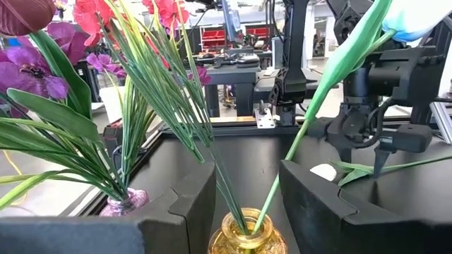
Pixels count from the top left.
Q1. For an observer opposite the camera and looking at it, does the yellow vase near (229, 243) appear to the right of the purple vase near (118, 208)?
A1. No

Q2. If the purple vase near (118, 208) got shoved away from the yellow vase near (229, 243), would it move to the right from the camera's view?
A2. No

